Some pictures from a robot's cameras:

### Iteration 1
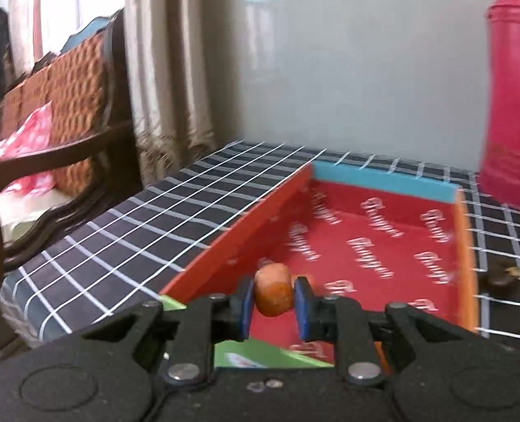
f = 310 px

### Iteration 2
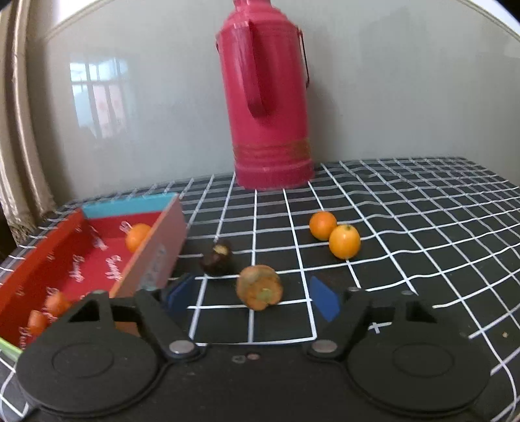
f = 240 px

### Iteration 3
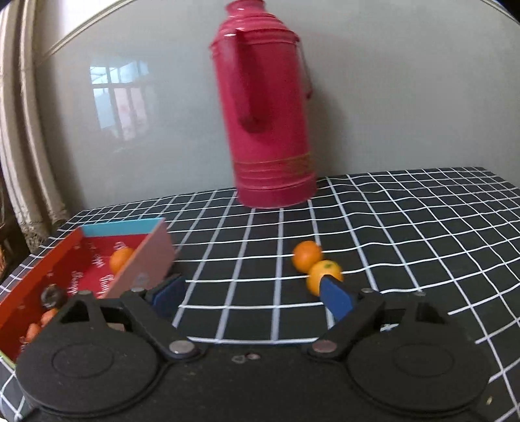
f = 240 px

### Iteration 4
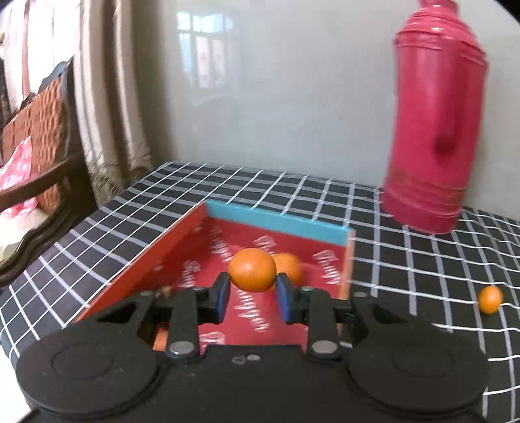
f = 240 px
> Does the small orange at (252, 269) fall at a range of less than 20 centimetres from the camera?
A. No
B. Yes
B
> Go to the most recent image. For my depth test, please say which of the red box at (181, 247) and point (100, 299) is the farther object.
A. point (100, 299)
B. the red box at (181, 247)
B
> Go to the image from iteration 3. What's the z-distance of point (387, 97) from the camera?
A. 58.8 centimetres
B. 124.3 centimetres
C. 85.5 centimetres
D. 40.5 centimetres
D
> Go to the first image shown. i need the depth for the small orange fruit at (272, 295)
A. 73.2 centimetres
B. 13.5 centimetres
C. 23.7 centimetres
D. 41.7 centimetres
B
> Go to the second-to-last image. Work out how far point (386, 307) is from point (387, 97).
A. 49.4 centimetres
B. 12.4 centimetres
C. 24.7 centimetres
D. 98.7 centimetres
A
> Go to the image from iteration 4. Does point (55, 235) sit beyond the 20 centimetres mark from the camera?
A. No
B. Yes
B
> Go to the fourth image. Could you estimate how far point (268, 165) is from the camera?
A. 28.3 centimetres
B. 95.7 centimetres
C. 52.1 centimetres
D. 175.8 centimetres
C
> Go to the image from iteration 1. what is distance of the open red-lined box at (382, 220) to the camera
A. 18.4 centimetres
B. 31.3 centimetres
B
